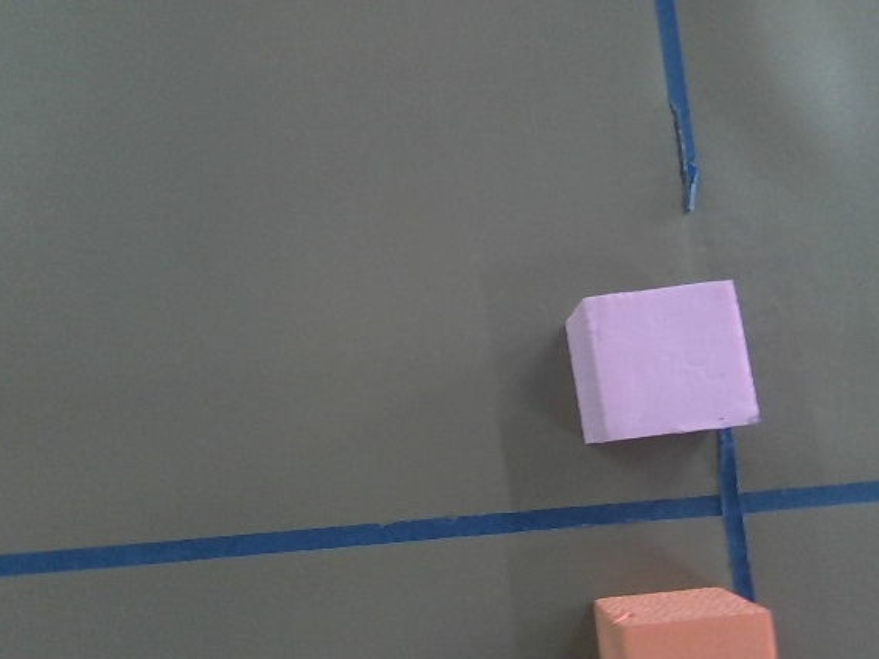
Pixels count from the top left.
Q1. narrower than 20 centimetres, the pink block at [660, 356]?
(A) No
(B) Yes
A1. B

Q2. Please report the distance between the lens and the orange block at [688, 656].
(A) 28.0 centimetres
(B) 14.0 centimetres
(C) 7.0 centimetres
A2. A

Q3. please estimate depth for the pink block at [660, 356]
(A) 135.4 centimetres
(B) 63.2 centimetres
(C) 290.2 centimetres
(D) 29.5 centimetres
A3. D

